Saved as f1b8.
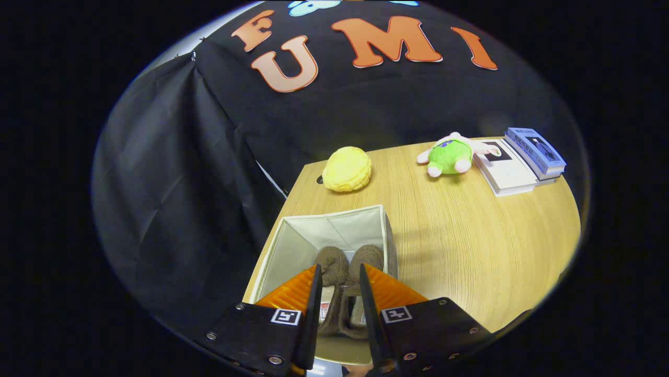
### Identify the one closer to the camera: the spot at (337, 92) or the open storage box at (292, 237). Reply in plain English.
I'd say the open storage box at (292, 237).

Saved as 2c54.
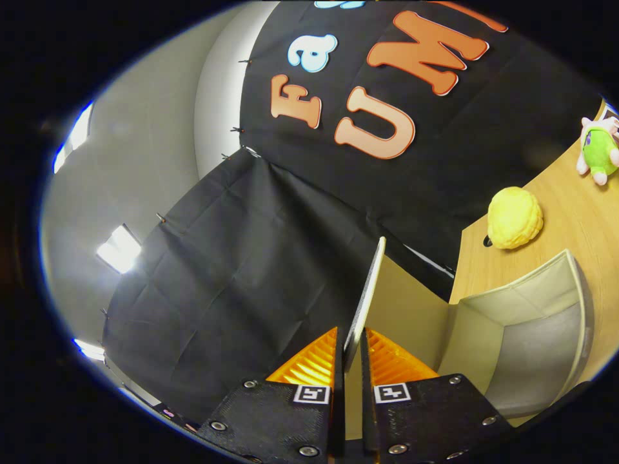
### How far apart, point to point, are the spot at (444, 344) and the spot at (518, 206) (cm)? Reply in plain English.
Roughly 38.1 cm.

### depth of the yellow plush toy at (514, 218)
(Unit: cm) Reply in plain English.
Roughly 28.5 cm.

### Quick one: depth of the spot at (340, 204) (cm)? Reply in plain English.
Roughly 102.2 cm from the viewpoint.

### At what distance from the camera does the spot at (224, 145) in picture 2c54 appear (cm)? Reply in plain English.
150.0 cm or so.

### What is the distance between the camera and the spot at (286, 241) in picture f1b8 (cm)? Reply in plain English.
About 27.9 cm from the camera.

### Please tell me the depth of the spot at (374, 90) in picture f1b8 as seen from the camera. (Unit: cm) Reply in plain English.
Looks like 54.0 cm.

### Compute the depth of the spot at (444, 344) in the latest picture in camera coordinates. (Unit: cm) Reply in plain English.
Its depth is about 16.6 cm.

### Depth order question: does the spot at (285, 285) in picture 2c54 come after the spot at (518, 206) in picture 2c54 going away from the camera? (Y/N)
Y

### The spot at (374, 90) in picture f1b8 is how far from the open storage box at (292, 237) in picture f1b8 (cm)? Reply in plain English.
That's roughly 64.5 cm.

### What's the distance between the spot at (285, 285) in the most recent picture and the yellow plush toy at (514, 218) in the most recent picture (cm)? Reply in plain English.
~80.2 cm

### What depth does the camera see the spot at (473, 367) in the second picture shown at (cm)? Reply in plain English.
It's about 15.3 cm away.

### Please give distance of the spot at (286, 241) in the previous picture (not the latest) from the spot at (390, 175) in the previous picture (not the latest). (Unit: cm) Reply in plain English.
Roughly 40.1 cm in a straight line.

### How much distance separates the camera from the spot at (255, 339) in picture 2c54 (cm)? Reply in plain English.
Approximately 71.5 cm.

